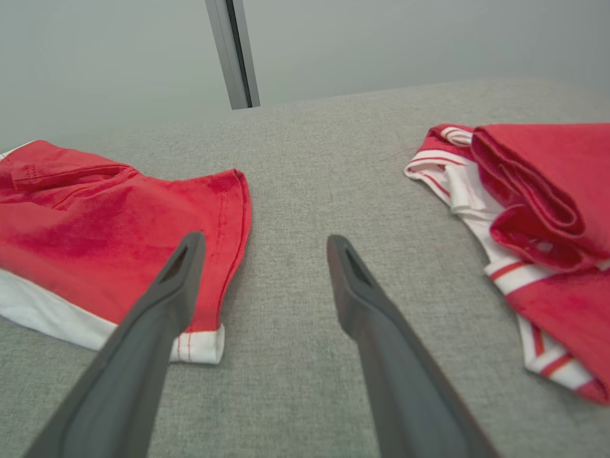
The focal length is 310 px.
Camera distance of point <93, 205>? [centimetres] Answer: 18.6 cm.
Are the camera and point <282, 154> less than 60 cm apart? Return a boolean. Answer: True
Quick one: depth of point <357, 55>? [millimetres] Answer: 621 mm.
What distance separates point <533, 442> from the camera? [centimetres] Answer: 12.0 cm.
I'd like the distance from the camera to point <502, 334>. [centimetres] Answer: 14.8 cm.
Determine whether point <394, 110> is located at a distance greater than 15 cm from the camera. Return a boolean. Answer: True
